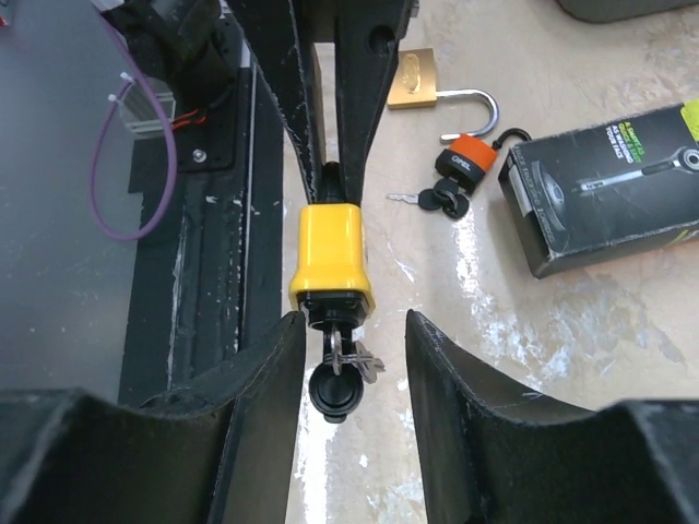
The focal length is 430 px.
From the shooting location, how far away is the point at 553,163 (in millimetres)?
327

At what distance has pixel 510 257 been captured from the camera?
0.387 metres

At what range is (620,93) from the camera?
0.421 meters

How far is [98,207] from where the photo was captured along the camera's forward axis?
1.479ft

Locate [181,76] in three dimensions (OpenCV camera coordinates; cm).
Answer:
(-17.2, -18.7, 41.5)

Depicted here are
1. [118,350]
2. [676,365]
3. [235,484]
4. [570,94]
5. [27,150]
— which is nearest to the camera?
[235,484]

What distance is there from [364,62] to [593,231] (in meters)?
0.245

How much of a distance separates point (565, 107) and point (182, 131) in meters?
0.398

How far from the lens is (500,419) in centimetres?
5.2

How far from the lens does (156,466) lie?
0.157 ft

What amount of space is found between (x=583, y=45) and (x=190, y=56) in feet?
1.284

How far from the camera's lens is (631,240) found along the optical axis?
0.304 metres

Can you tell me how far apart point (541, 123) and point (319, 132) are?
0.343m

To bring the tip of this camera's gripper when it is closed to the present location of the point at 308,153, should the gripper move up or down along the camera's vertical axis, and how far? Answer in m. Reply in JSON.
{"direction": "up", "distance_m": 0.059}

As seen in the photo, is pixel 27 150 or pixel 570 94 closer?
pixel 570 94

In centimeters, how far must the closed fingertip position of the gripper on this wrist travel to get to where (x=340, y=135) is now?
6.5

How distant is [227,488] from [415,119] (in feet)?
1.404

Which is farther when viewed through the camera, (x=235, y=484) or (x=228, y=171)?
(x=228, y=171)

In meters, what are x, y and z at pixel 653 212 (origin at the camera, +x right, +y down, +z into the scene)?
(0.213, -0.041, 0.306)

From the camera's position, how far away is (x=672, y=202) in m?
0.306

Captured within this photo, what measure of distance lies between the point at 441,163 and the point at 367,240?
10.0cm

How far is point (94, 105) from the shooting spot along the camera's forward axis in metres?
0.493

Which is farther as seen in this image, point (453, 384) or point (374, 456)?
point (374, 456)

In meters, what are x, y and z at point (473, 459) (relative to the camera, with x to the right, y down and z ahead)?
(0.017, 0.028, 0.063)

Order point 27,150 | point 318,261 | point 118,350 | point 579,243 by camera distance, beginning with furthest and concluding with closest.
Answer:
point 27,150 > point 118,350 > point 579,243 > point 318,261

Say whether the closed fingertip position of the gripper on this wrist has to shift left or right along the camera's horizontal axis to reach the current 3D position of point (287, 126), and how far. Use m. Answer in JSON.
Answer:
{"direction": "left", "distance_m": 0.023}

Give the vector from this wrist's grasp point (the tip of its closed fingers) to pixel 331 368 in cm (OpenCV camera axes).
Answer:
(-0.9, 2.1, 1.8)
